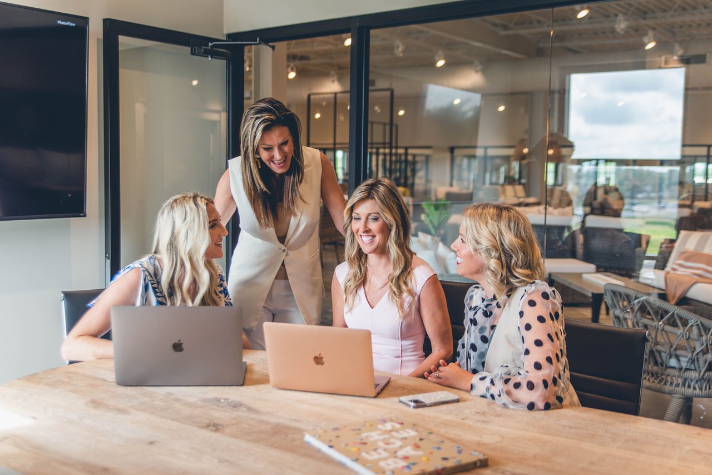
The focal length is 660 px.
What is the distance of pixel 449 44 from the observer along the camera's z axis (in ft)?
14.8

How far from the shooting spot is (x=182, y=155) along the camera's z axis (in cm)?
426

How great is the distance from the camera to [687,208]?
13.3 feet

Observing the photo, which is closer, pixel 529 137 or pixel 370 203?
pixel 370 203

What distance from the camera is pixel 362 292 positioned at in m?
2.58

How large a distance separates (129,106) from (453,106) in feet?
8.24

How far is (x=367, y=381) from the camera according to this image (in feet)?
6.13

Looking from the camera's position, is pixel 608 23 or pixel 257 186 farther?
pixel 608 23

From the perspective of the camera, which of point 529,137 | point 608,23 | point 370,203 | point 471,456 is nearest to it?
point 471,456

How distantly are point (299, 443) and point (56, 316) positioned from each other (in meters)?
2.58

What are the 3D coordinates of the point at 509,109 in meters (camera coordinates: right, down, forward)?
(1.20, -1.00, 5.17)

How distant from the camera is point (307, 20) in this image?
4043 mm

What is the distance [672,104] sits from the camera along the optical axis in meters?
4.14

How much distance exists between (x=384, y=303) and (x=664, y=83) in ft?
9.10

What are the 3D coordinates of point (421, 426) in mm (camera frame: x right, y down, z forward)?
(163, 471, 1651)

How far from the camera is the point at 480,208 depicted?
2.15m

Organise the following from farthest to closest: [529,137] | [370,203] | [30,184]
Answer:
1. [529,137]
2. [30,184]
3. [370,203]

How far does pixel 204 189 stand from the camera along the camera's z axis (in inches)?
175

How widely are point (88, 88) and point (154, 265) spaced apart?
1759 millimetres

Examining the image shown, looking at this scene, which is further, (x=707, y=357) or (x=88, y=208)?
(x=88, y=208)

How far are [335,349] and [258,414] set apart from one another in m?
0.27

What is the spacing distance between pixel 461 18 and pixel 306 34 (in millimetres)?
992

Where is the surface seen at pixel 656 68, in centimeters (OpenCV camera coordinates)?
(191, -107, 421)
